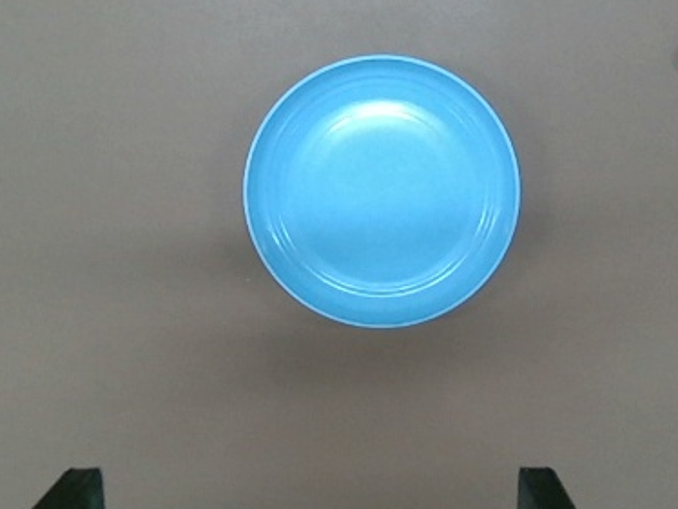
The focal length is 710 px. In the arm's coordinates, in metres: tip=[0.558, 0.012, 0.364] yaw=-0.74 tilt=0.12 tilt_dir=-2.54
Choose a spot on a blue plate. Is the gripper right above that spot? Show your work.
Blue plate: pixel (381, 183)
Going straight down, the gripper lands at: (356, 201)
Gap right in the picture ≈ 0.019 m
Gap up in the picture ≈ 0.013 m
Picture right, in the arm's axes = (cos(yaw), sin(yaw)) = (cos(-0.74), sin(-0.74)) = (0.738, -0.674)
Picture up, in the arm's axes = (-sin(yaw), cos(yaw)) = (0.674, 0.738)
Move = gap right · picture right + gap up · picture up = 0.019 · (0.738, -0.674) + 0.013 · (0.674, 0.738) = (0.023, -0.003) m
Target = tip + move = (0.558, 0.012) + (0.023, -0.003) = (0.581, 0.009) m
Length of the move = √(0.023² + (-0.003)²) = 0.023 m
Lined up (within 0.02 m)? 0.023 ≥ 0.02, so no
